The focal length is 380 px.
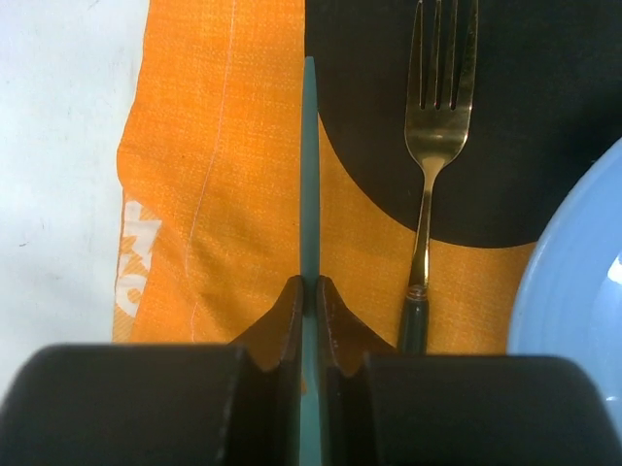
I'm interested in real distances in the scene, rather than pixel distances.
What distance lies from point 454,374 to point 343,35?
0.154m

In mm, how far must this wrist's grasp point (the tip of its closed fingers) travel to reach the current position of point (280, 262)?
30

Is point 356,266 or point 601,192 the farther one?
point 356,266

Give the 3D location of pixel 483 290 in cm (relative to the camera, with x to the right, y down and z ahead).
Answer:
(6.8, 2.1, 15.1)

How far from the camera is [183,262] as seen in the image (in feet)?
0.568

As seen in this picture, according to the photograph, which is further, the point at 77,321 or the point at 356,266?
the point at 77,321

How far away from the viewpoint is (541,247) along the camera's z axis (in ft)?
0.380

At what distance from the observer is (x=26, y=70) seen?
216 millimetres

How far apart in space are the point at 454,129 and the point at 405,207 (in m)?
0.035

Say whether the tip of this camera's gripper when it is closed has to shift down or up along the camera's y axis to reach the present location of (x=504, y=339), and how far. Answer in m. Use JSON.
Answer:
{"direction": "down", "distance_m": 0.023}

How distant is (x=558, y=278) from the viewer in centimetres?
12.5

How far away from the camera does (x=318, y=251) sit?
14.3cm

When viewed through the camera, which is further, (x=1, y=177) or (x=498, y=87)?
(x=1, y=177)

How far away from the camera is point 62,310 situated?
9.32 inches

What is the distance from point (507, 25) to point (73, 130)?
0.719ft

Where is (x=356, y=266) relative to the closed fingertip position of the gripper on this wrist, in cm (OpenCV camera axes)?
(2.1, -0.5, 1.7)

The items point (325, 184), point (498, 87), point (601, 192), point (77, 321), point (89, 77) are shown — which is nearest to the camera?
point (601, 192)

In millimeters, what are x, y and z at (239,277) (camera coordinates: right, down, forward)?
(-34, 18, 177)

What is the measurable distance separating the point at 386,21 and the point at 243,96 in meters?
0.068

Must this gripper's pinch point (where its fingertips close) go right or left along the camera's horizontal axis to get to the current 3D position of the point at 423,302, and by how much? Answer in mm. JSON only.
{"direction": "right", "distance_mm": 47}

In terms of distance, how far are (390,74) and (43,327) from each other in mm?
259

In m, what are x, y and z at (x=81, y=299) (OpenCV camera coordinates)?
(-0.141, 0.037, 0.229)

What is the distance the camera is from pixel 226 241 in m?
0.174

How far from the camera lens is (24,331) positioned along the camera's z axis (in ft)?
0.829

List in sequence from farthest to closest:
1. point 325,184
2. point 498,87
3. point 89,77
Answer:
point 89,77 > point 325,184 > point 498,87

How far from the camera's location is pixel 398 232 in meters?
0.157

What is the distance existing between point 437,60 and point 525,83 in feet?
0.106
